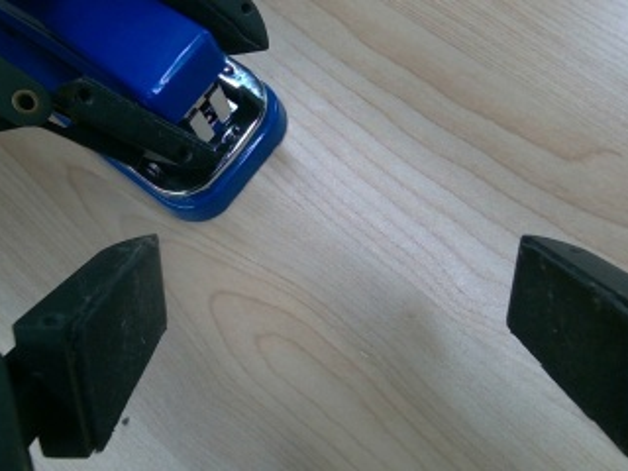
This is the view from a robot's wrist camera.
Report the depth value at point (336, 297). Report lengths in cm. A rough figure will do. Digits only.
15
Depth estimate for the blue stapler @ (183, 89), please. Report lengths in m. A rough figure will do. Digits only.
0.10
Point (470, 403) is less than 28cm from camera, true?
yes
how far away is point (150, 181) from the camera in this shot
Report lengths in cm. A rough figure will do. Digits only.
14
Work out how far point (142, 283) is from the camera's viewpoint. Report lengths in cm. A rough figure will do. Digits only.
8
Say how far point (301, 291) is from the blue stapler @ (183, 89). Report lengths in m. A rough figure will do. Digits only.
0.08
